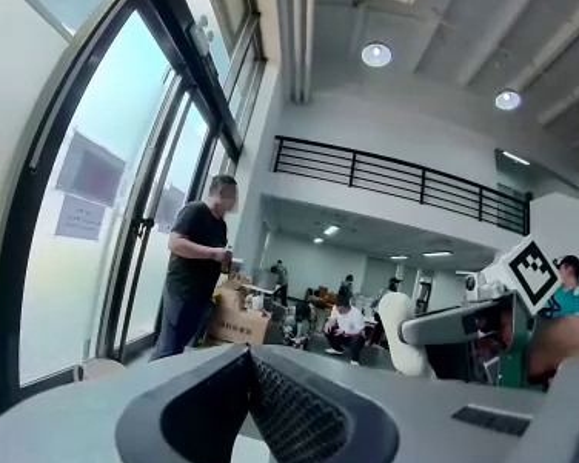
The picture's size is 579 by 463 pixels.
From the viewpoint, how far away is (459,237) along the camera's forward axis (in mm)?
4493

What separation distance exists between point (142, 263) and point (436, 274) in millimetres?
8248

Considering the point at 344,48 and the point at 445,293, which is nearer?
the point at 344,48

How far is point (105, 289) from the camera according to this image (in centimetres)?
121.5

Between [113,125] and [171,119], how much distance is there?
1.814ft

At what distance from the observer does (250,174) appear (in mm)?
3276

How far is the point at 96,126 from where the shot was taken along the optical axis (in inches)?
35.13

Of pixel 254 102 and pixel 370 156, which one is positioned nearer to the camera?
pixel 254 102

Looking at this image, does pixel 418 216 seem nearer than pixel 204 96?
No

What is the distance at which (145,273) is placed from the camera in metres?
1.658

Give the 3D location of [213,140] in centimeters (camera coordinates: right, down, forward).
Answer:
(-79.9, -98.9, 230.4)

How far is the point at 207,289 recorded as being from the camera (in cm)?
137.3

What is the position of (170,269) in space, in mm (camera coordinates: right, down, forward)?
(-720, 241, 1282)

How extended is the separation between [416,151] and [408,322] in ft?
17.896

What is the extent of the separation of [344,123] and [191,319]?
4.722 m

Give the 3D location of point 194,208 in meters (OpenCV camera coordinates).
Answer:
(-0.576, -0.143, 1.335)

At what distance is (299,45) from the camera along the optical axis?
11.033 feet

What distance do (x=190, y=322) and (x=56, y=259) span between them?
835 mm

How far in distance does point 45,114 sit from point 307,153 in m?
4.337

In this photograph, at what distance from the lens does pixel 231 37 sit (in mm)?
2441

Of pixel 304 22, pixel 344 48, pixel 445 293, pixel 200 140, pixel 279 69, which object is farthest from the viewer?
pixel 445 293

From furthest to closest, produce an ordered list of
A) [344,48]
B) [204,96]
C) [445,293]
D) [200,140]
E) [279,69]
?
[445,293] → [344,48] → [279,69] → [200,140] → [204,96]

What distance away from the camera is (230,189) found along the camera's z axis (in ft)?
4.902
